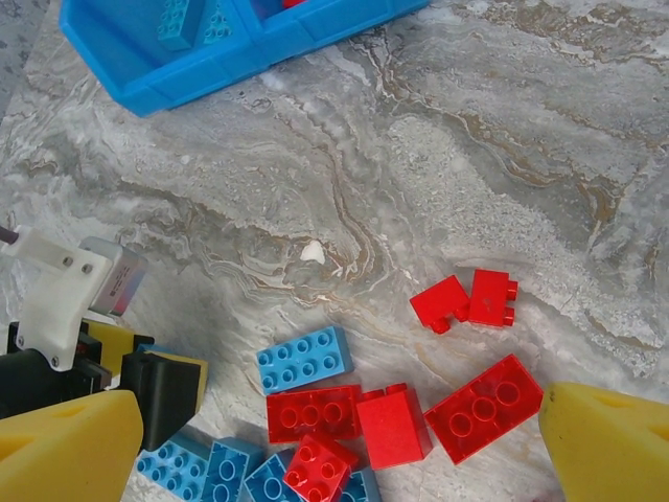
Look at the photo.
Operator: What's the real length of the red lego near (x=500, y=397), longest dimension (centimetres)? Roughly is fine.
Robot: 6
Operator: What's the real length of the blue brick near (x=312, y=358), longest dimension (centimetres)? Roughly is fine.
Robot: 7
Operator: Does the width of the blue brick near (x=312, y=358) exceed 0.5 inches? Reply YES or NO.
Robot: YES.
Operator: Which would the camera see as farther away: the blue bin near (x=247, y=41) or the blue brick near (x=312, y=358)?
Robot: blue bin
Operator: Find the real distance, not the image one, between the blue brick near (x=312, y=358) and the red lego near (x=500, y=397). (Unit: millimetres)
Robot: 121
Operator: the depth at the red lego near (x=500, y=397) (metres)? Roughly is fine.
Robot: 0.23
